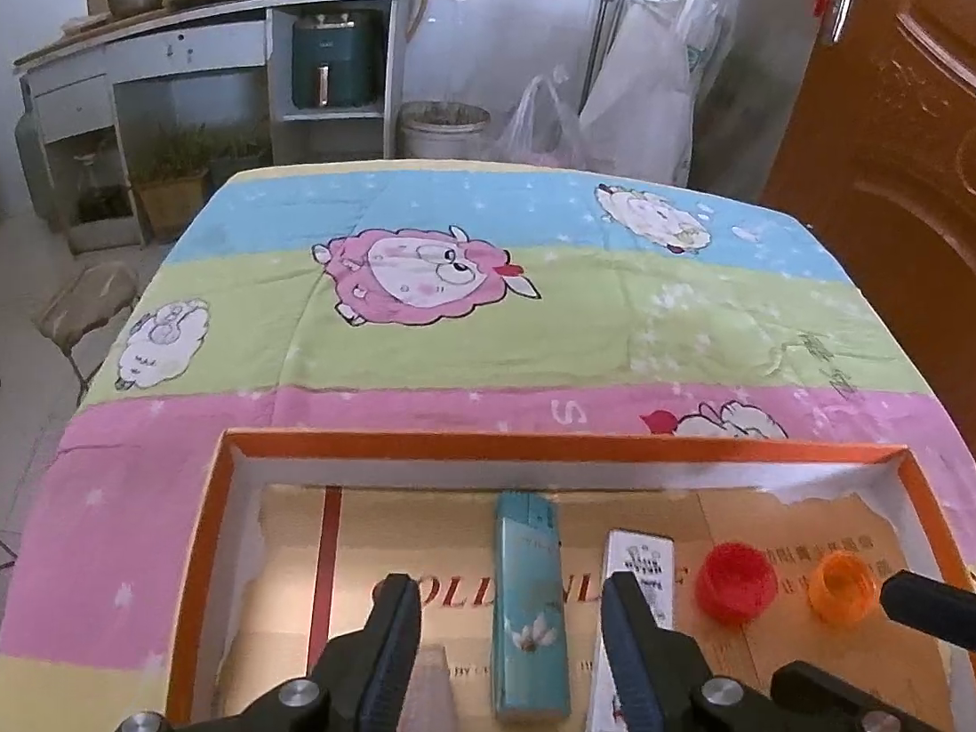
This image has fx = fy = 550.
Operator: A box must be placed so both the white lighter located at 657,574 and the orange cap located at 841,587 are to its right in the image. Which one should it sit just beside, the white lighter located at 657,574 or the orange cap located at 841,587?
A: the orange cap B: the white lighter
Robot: B: the white lighter
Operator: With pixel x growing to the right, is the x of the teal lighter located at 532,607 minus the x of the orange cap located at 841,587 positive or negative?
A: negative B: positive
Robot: A: negative
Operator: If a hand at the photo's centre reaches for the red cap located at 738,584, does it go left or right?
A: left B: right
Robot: B: right
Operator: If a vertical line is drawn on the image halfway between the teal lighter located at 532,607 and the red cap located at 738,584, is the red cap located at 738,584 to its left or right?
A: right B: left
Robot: A: right
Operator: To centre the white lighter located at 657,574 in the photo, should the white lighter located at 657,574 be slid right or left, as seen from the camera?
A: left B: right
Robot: A: left
